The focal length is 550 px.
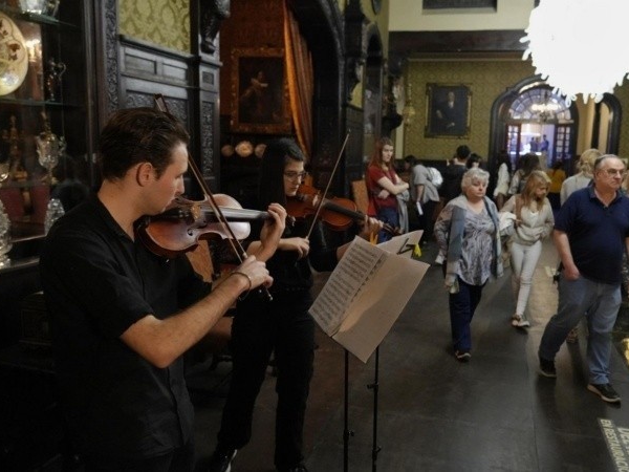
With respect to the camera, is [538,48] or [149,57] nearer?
[149,57]

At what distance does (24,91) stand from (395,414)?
2640mm

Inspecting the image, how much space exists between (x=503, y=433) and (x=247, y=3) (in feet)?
17.1

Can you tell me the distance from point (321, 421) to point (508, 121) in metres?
12.2

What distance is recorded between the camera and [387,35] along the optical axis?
9.52 meters

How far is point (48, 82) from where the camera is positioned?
282 centimetres

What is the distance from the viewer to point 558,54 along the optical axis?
12.3 ft

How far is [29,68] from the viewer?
278 cm

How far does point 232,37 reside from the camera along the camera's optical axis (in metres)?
6.42

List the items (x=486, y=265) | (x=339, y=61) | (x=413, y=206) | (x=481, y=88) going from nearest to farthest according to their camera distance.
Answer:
(x=486, y=265) → (x=339, y=61) → (x=413, y=206) → (x=481, y=88)

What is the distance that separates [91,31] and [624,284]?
5801 mm

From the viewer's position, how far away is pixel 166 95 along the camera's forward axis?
3.37 meters

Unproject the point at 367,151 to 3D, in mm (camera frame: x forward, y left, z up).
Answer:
(8455, -819, 1298)

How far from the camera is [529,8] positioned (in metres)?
9.95

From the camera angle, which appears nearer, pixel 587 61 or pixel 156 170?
pixel 156 170

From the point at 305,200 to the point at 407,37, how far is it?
28.7 ft

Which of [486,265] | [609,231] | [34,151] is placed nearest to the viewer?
[34,151]

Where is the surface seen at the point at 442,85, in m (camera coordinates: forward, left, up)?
(13.17, -3.11, 3.64)

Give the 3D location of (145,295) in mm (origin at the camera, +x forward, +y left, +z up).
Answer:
(1482, 441, -155)

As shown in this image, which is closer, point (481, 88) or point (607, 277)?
point (607, 277)

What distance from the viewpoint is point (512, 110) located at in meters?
15.0

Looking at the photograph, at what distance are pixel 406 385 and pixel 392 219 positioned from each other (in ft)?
8.98

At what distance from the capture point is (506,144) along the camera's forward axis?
1364 centimetres
